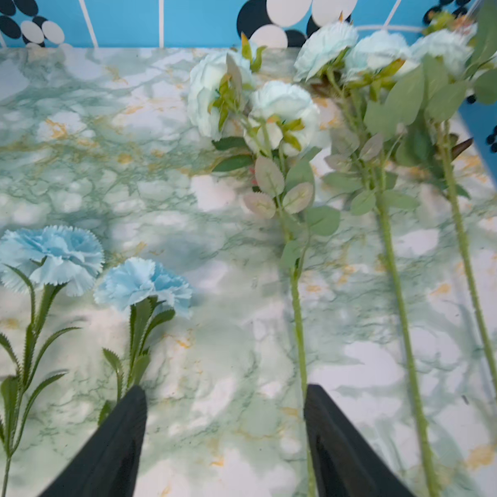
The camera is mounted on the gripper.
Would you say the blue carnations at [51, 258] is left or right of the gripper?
left
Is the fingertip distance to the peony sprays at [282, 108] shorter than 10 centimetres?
no
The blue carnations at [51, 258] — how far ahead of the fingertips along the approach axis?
approx. 11.4 centimetres
